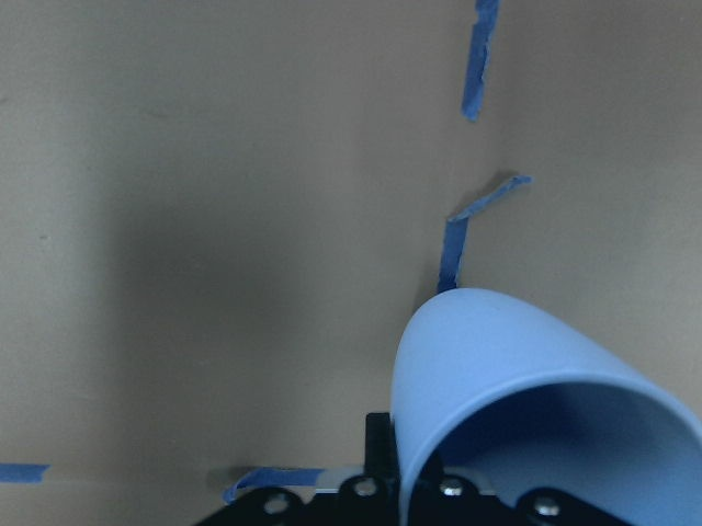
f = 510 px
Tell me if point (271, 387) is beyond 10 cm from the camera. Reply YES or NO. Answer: YES
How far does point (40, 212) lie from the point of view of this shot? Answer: 21.1 cm
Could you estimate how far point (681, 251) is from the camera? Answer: 24.0 cm
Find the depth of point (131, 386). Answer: 23.3 cm
